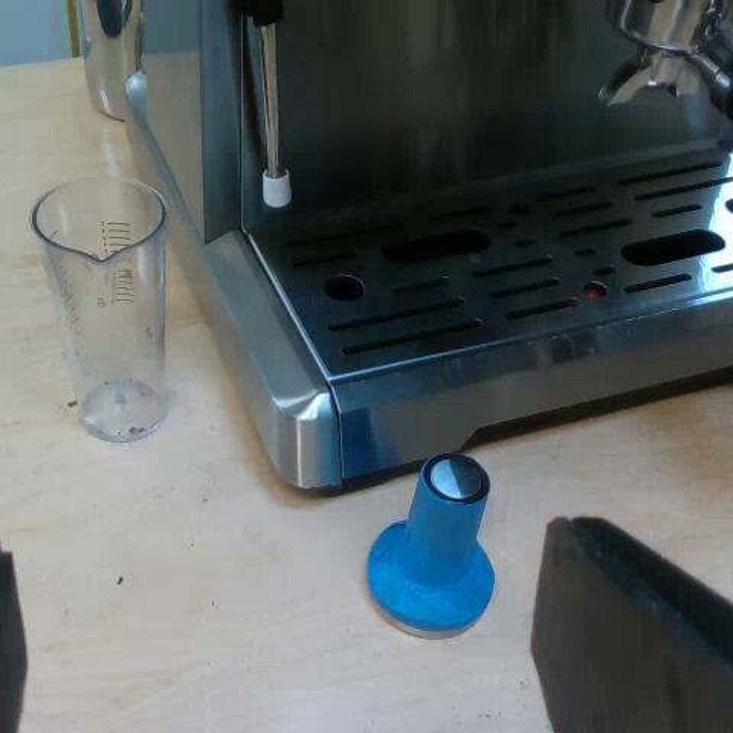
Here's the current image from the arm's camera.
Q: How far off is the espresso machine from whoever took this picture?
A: 0.384 meters
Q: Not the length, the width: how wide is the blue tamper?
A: 0.045 meters
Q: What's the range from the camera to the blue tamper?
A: 0.347 meters
